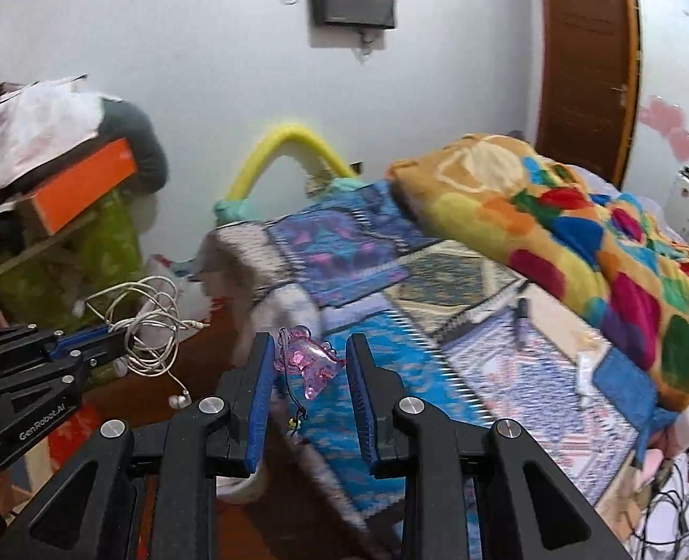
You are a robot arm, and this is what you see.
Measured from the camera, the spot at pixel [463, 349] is 17.0 in away.
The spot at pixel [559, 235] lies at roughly 23.7 in from the camera.
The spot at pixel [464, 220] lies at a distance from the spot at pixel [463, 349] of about 13.6 in.
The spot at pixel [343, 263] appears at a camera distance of 21.8 in.
